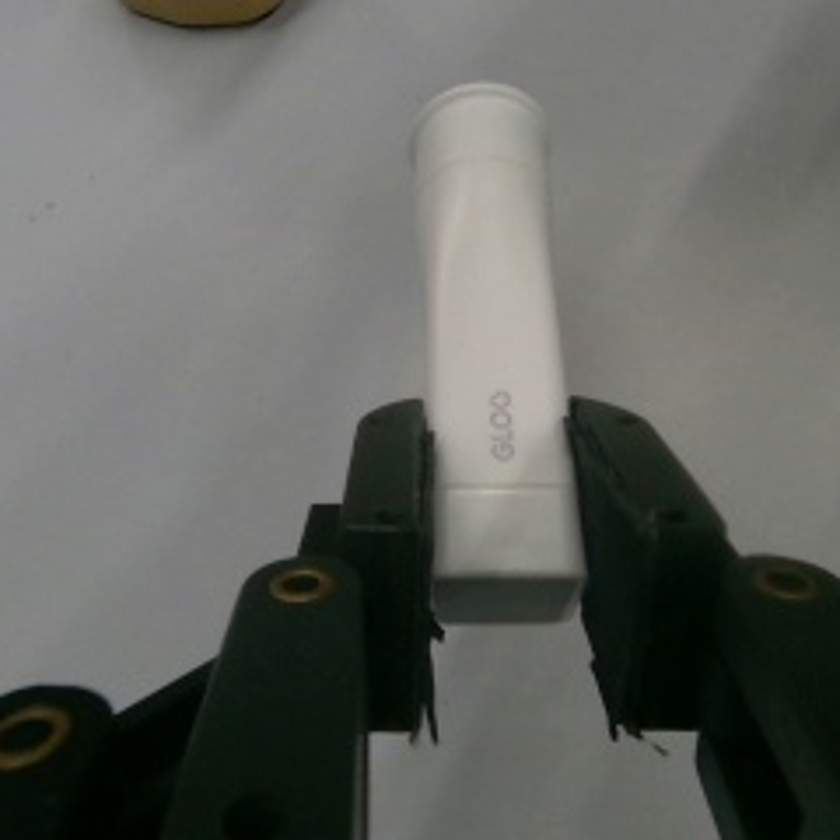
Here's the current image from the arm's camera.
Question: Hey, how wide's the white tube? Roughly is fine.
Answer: 16 mm

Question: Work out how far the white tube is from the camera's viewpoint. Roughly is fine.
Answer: 83 mm

